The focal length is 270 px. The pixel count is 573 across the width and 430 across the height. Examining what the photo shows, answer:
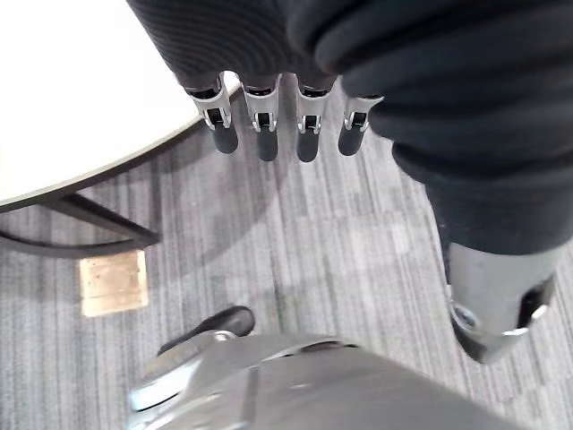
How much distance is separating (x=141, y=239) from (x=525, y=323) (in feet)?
1.997

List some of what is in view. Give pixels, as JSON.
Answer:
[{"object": "round white table", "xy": [72, 107]}]

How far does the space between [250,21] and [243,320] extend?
0.551 m

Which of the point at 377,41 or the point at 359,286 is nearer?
the point at 377,41

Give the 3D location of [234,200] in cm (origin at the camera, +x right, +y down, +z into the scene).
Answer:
(-14.1, -5.4, 63.4)

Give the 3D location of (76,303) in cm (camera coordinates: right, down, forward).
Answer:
(-45.0, 16.5, 56.2)

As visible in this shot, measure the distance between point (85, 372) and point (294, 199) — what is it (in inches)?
22.07

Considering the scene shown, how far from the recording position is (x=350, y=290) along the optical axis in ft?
2.080

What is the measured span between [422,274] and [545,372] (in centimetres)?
40.2

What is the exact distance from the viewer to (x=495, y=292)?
97 millimetres

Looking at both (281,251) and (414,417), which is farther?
(281,251)

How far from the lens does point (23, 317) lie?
548mm

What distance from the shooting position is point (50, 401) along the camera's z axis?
0.527 metres

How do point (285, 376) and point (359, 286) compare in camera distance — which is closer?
point (285, 376)

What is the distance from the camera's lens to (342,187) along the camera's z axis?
2.210ft

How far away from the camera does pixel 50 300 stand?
558 millimetres

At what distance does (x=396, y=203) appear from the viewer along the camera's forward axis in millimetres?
684

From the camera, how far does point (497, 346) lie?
123 millimetres
